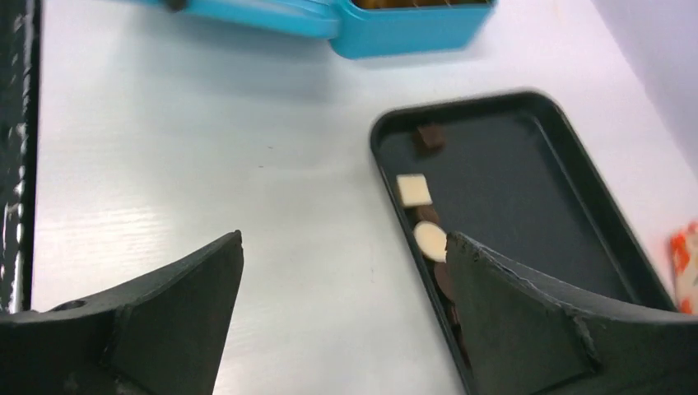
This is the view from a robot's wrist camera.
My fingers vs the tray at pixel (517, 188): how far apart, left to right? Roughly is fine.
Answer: right by 0.18 metres
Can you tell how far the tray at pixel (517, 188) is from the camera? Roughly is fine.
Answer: 0.37 metres
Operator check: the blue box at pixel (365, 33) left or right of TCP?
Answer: right
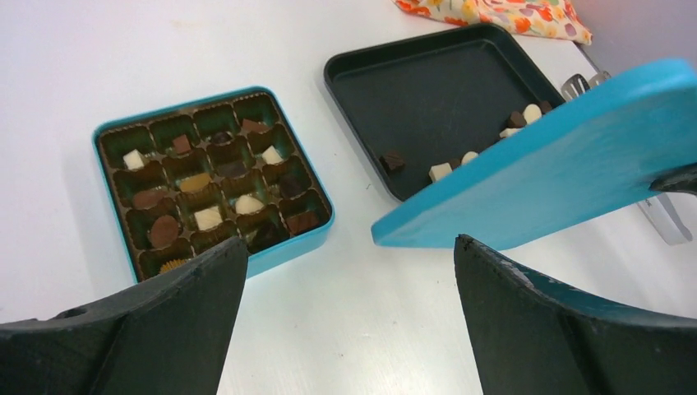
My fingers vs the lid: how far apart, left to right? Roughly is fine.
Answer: right by 0.12 metres
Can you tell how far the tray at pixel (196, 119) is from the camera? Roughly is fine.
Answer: 0.37 metres
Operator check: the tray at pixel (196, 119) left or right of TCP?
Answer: left
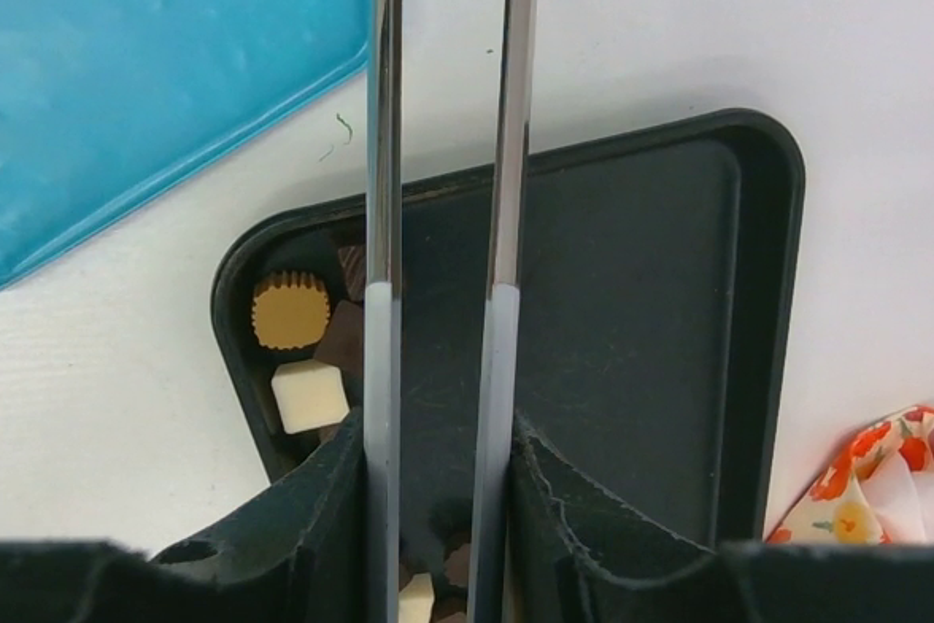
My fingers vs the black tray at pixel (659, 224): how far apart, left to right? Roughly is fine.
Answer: right by 0.10 metres
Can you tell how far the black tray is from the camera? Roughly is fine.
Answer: 0.30 metres
